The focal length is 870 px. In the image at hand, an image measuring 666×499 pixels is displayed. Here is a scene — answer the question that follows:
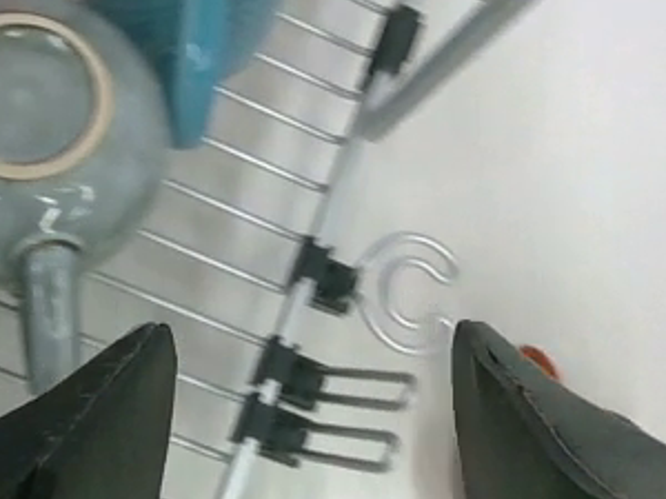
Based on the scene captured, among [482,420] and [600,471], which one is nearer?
[600,471]

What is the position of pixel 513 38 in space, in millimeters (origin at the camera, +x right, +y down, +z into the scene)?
(98, -115, 472)

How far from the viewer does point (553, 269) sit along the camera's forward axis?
1.467 ft

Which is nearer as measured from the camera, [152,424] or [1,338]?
[152,424]

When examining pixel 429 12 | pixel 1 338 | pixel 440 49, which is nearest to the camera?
pixel 440 49

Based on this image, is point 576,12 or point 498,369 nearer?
point 498,369

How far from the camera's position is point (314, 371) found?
0.335 metres

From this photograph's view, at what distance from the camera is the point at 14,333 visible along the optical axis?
0.355 m

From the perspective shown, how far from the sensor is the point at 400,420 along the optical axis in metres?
0.404

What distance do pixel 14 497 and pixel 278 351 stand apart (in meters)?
0.245

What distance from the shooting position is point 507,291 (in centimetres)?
43.6

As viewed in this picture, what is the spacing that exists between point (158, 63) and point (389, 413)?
0.191m

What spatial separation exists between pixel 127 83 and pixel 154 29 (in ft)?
0.163

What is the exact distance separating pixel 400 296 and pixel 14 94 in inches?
8.69

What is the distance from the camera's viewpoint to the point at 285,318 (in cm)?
32.8

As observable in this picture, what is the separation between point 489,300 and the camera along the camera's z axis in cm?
43.2

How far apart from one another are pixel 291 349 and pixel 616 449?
0.236 meters

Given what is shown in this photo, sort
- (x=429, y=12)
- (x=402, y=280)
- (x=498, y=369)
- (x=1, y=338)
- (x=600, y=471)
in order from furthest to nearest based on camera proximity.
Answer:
(x=429, y=12), (x=402, y=280), (x=1, y=338), (x=498, y=369), (x=600, y=471)

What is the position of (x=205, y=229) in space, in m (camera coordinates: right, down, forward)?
(-0.059, -0.009, 0.396)

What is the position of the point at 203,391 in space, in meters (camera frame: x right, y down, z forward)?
(-0.057, 0.062, 0.380)

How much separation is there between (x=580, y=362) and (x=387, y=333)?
104 millimetres

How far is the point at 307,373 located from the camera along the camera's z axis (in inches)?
13.14

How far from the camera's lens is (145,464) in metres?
0.125
